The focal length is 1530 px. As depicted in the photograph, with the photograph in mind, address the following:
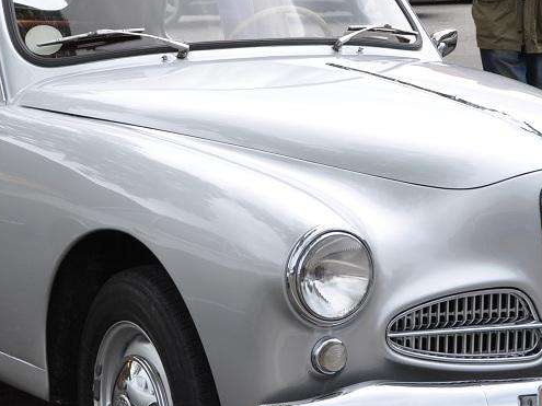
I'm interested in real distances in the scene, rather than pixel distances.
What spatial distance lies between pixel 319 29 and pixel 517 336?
1.64 m

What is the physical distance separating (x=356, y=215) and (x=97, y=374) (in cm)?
92

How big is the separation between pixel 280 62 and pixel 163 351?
132 cm

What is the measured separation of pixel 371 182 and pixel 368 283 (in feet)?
1.12

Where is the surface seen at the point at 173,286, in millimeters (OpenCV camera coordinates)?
(-248, 212, 3882)

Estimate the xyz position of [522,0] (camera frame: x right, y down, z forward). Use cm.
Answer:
(119, -96, 725)

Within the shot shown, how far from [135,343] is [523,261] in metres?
1.03

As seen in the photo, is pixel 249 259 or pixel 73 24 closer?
pixel 249 259

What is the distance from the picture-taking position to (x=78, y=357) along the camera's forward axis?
4.34m

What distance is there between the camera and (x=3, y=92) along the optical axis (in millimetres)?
4597

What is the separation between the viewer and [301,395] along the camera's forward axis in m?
3.57

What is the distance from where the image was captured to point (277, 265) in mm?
3517

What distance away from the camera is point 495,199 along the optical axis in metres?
3.77

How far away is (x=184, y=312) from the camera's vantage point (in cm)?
381

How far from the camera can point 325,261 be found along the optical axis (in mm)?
3557

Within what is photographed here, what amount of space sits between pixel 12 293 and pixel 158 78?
77cm

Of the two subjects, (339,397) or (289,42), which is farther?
(289,42)

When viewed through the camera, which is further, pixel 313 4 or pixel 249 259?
pixel 313 4

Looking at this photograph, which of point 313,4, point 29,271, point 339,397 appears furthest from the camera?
point 313,4

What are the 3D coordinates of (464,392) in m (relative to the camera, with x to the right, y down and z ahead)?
(0.46, 0.45, 3.62)

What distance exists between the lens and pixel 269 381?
3.55 m

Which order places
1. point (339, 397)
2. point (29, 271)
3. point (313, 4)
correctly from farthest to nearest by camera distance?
point (313, 4) > point (29, 271) > point (339, 397)

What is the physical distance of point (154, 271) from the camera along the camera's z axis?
12.8 feet
